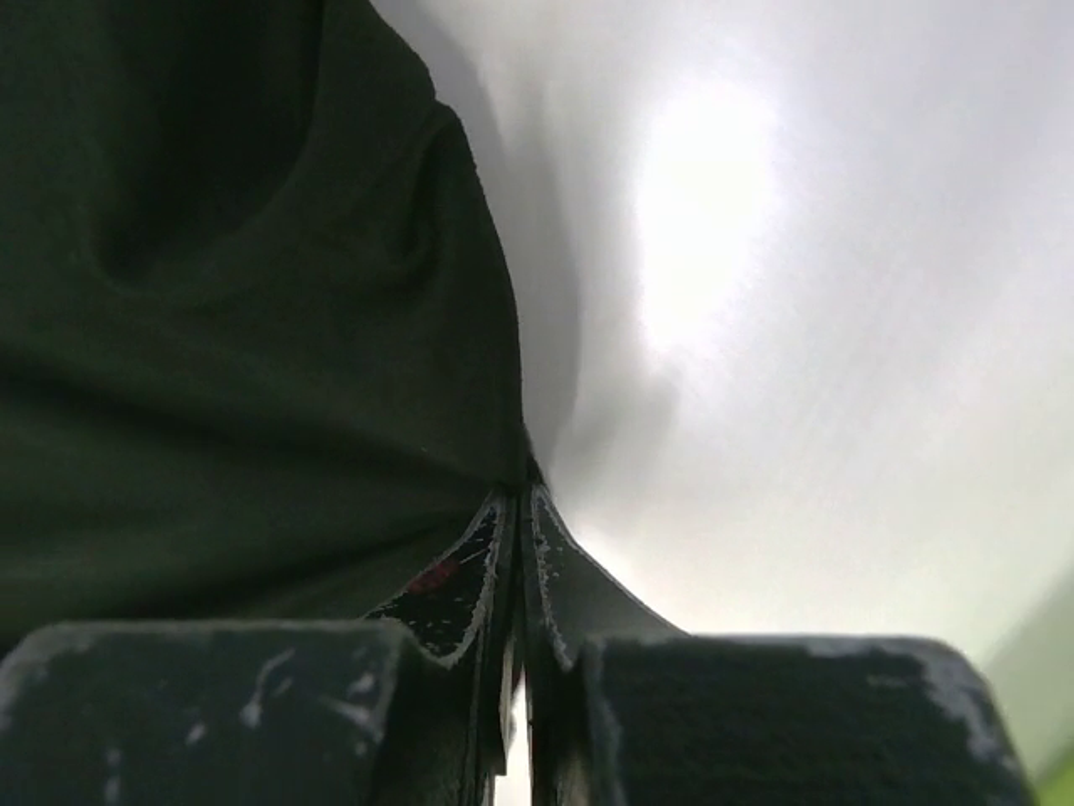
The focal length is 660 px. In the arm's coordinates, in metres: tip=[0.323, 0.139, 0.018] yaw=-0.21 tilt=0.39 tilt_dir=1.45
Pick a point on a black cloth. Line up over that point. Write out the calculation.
Black cloth: at (254, 336)
Going straight down, the gripper lands at: (520, 497)
Error right in the picture ≈ -0.051 m
Error up in the picture ≈ 0.040 m
Picture right, in the arm's axes = (cos(yaw), sin(yaw)) = (cos(-0.21), sin(-0.21)) = (0.978, -0.208)
Picture up, in the arm's axes = (-sin(yaw), cos(yaw)) = (0.208, 0.978)
Move = error right * picture right + error up * picture up = -0.051 * (0.978, -0.208) + 0.040 * (0.208, 0.978) = (-0.042, 0.050) m
Target = tip + move = (0.323, 0.139) + (-0.042, 0.050) = (0.281, 0.189) m
Distance to move = sqrt((-0.042)^2 + 0.050^2) = 0.065 m
Lined up to begin with (within 0.02 m)? 0.065 >= 0.02, so no
